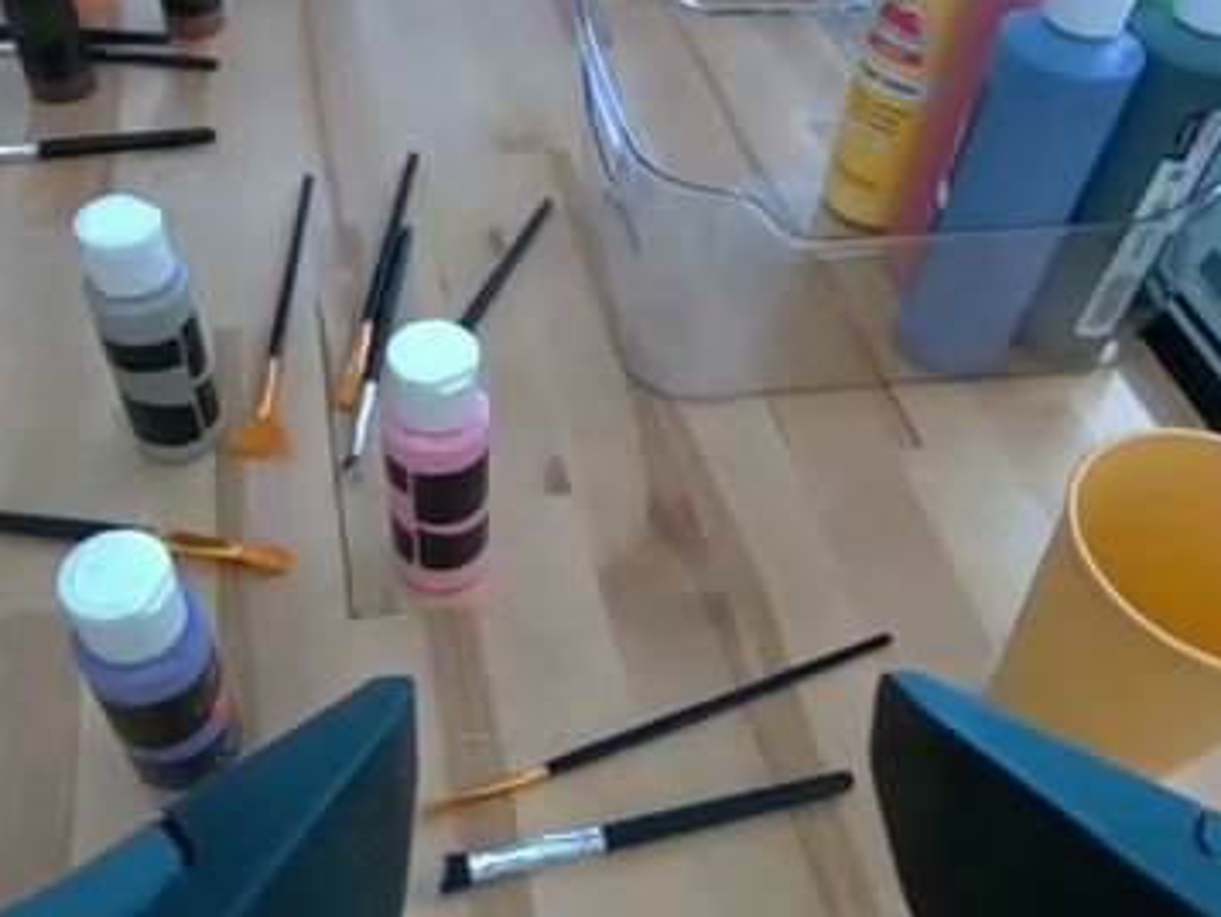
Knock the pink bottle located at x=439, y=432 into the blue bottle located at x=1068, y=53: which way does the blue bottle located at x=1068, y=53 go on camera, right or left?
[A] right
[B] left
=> A
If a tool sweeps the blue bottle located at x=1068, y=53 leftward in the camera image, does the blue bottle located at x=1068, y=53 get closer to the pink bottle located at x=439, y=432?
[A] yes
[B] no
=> A
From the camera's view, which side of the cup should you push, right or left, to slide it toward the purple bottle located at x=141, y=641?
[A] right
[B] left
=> A
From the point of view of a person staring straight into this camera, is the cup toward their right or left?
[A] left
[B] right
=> A
